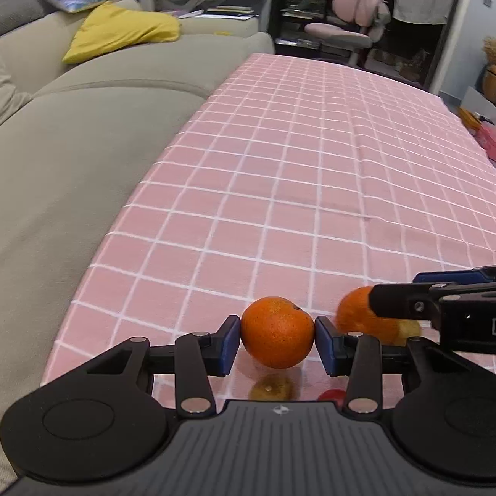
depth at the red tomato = 163 mm
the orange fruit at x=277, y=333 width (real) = 40 mm
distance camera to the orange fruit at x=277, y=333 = 134 mm
